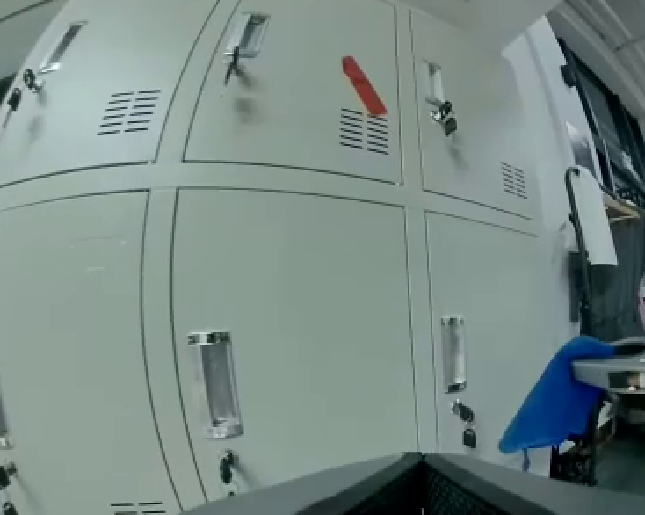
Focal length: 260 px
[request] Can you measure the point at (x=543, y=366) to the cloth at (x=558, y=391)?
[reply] 19.1 centimeters
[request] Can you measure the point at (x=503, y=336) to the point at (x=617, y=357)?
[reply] 17.5 centimeters
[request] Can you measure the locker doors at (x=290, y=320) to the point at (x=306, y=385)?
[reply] 6.9 centimeters
